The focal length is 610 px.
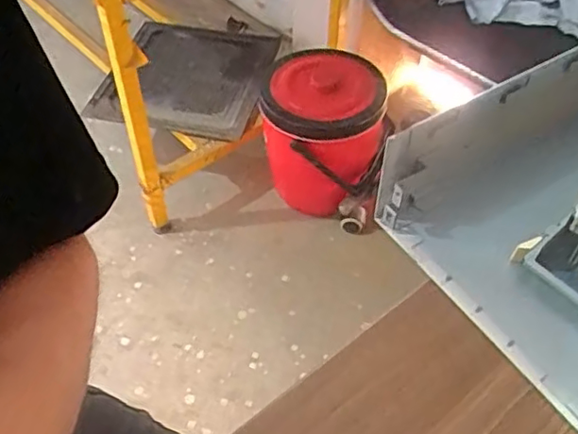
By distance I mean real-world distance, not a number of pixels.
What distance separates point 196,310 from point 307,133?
0.390 metres

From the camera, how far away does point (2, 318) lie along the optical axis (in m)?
0.244

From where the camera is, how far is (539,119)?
40.2 cm

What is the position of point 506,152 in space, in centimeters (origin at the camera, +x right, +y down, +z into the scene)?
(14.3, -4.2, 40.3)

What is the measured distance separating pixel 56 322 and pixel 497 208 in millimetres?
268

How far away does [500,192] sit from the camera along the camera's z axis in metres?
0.396

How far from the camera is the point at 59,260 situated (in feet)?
0.939

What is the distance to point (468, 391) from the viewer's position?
0.310m

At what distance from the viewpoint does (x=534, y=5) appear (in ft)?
3.413

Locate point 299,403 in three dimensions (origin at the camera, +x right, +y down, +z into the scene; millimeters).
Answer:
(5, 93, 307)

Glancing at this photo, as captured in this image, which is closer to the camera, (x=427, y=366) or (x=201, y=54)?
(x=427, y=366)

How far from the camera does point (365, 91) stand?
3.936 ft

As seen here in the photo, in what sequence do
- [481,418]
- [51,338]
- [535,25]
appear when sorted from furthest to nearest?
[535,25] > [481,418] > [51,338]

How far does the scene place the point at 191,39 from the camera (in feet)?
4.629

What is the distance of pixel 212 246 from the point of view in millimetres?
1245

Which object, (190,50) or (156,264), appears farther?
(190,50)

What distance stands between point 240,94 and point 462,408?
1.015 m

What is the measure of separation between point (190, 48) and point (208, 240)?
1.515 ft

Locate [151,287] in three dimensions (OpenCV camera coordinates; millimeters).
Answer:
(-265, 136, 1185)

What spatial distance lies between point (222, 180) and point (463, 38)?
0.569 m

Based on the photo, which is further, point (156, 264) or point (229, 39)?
point (229, 39)

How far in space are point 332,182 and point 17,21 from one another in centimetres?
95.7

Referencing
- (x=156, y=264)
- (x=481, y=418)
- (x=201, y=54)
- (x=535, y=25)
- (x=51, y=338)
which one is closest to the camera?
(x=51, y=338)
